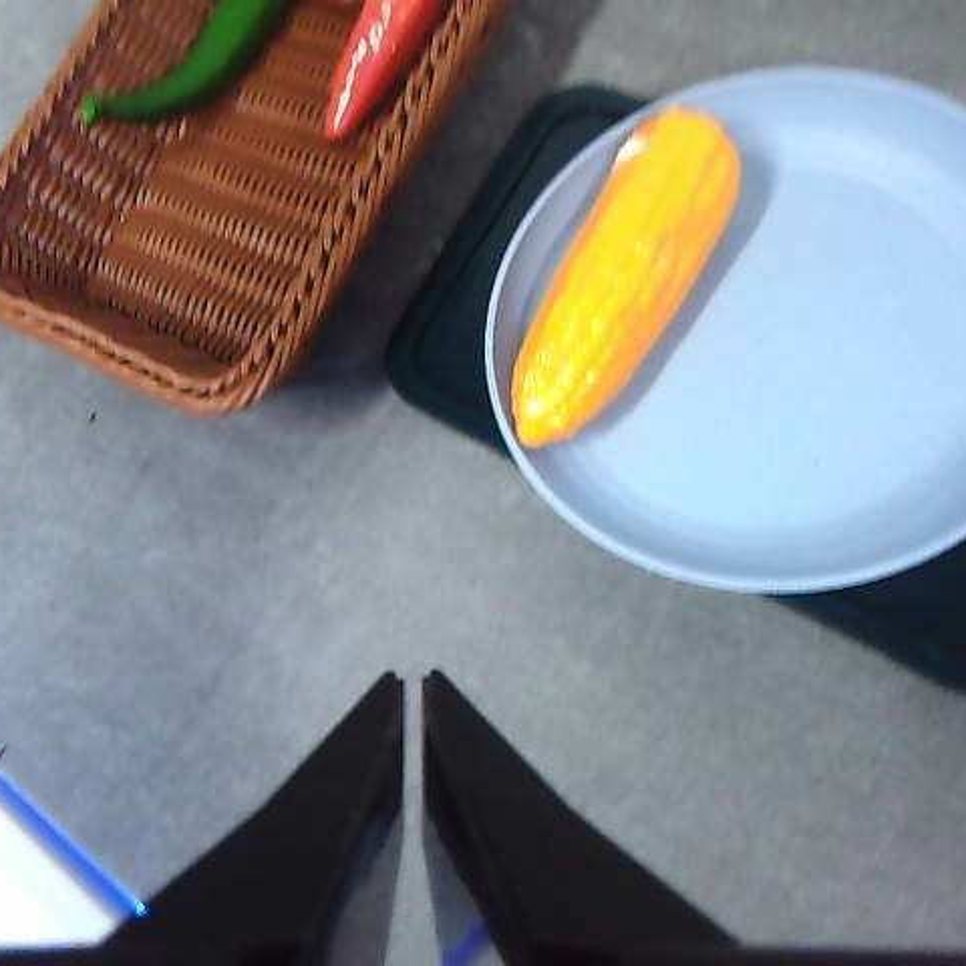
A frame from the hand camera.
Which side of the photo is the brown wicker basket at (180, 252) not on, left or right? Answer: right
Turning the picture 90 degrees clockwise into portrait, which half would hold the plate at (828, 421), the top or bottom? Answer: bottom
